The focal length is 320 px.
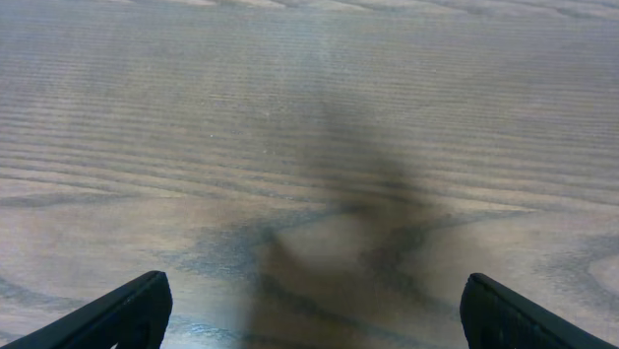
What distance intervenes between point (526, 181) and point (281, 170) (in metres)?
0.160

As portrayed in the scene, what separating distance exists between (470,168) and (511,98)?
0.072m

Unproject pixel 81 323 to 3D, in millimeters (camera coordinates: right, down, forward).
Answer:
(-45, 30, 63)

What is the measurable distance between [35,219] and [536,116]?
13.41 inches

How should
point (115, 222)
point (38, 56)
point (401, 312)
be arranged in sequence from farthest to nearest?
1. point (38, 56)
2. point (115, 222)
3. point (401, 312)

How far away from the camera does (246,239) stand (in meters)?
0.191

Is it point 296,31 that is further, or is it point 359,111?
point 296,31

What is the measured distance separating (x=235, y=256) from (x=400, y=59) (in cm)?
19.0

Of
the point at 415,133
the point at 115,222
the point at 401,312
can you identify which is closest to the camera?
the point at 401,312

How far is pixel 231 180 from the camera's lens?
20.6cm

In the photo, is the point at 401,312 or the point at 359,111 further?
the point at 359,111

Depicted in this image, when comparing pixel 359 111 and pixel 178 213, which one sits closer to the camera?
pixel 178 213

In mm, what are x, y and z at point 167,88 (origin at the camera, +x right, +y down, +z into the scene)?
(-106, -64, 238)

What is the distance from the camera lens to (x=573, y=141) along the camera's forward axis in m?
0.219

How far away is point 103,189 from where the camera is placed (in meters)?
0.203

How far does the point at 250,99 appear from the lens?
0.234 metres

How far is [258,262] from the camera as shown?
0.607 ft

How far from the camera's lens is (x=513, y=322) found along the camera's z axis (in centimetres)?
7.1

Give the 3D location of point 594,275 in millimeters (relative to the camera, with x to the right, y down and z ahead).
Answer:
(165, 58, 181)

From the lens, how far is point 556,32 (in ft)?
0.862

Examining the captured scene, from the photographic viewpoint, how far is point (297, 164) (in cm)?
21.2

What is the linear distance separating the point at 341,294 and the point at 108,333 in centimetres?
12.9

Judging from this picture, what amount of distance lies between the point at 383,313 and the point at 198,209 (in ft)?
0.408
